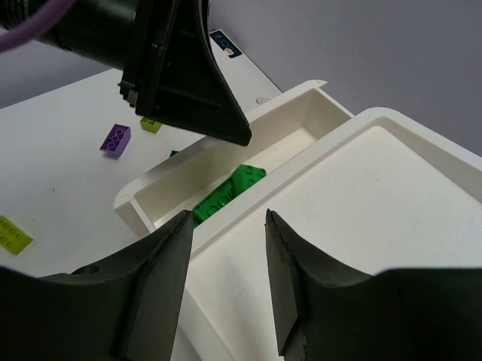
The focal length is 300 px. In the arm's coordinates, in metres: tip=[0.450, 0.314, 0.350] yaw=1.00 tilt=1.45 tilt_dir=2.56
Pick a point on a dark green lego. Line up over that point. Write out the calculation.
Dark green lego: pixel (245, 176)
Spot straight below the gripper: (228, 268)
Error right in the picture ≈ 0.015 m
Error up in the picture ≈ 0.105 m
Picture right, in the arm's axes = (cos(yaw), sin(yaw)) = (cos(1.00), sin(1.00)) = (0.540, 0.841)
Picture up, in the arm's axes = (-sin(yaw), cos(yaw)) = (-0.841, 0.540)
Move = error right × picture right + error up × picture up = 0.015 × (0.540, 0.841) + 0.105 × (-0.841, 0.540) = (-0.080, 0.069) m
Goal = tip + move = (0.450, 0.314) + (-0.080, 0.069) = (0.370, 0.383) m
Length of the move = √((-0.080)² + 0.069²) = 0.106 m
Lined up already (within 0.02 m)? 0.106 ≥ 0.02, so no
